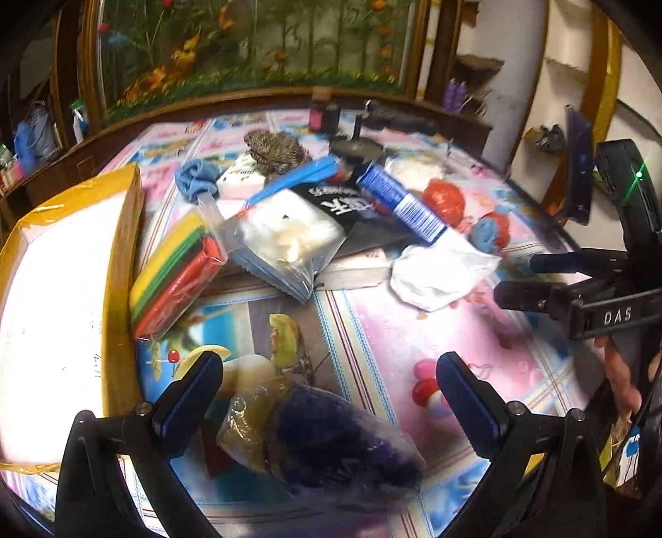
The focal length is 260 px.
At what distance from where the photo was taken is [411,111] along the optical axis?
3.930 feet

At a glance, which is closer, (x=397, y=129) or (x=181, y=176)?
(x=181, y=176)

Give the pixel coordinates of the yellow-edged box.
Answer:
(62, 268)

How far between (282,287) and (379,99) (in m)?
1.45

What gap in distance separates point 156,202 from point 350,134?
0.36 m

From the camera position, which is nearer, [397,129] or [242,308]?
[242,308]

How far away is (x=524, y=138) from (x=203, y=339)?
4.954 ft

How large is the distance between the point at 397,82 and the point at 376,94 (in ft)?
0.69

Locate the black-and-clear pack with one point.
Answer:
(290,235)

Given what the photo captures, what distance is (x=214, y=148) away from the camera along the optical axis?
14.12 inches

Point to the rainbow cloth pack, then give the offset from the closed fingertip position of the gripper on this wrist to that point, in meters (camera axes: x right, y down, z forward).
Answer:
[174,272], offset (-0.085, -0.038, -0.010)

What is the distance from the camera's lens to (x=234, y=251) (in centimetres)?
11.9

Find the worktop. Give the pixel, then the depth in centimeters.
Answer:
(476,331), 16.3 centimeters

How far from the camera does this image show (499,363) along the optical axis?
0.14 m

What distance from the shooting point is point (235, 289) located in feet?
0.56

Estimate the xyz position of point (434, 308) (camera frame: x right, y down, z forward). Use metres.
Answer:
(0.075, 0.022, 0.171)

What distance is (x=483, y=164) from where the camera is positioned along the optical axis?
42.6cm

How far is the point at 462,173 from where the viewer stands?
36.9cm

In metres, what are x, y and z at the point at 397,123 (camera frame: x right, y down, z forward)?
(0.151, -0.347, 0.478)

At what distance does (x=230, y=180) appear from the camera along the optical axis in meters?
0.23

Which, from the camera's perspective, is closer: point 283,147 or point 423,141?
point 283,147
